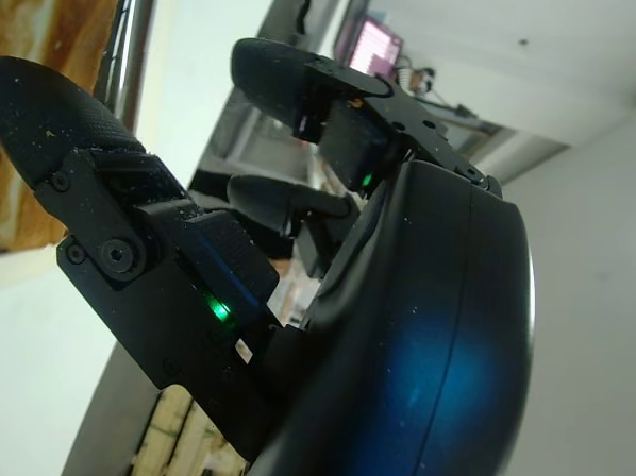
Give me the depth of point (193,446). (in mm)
2488 mm
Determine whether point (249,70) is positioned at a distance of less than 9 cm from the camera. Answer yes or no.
no
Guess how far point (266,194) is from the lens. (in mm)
169 mm
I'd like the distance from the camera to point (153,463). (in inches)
97.4 in
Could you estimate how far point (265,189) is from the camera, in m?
0.169 m
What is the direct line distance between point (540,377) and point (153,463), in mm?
2792 mm
